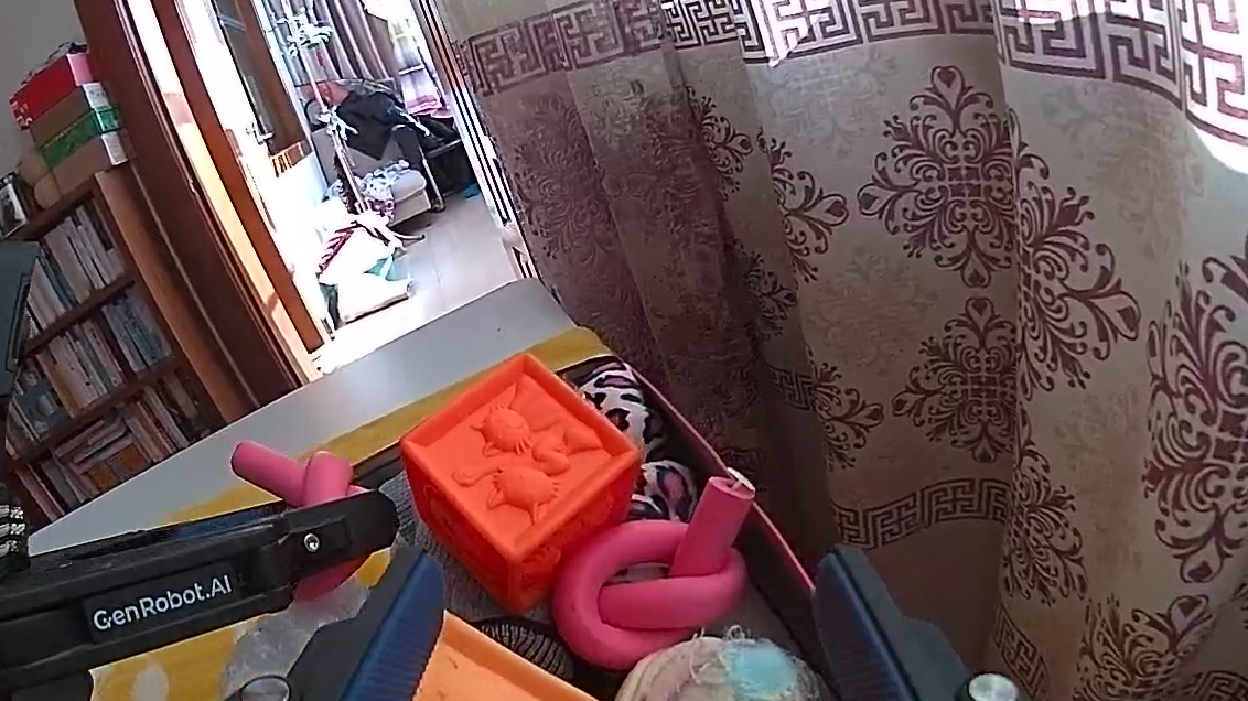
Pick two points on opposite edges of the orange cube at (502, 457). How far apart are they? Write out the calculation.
Actual size ≈ 5.8 cm
Edge pixels: (450, 402), (582, 540)
Apparent size = √((582 − 450)² + (540 − 402)²) = 191 px
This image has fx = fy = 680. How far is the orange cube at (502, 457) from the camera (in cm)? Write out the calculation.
Distance = focal length × actual size ÷ apparent size = 680 × 5.8 ÷ 191 = 20.6 cm
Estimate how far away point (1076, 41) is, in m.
0.187
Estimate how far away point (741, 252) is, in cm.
66.4
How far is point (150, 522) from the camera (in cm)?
51.7
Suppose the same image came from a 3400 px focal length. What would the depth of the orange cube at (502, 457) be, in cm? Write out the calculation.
Distance = focal length × actual size ÷ apparent size = 3400 × 5.8 ÷ 191 = 103.2 cm
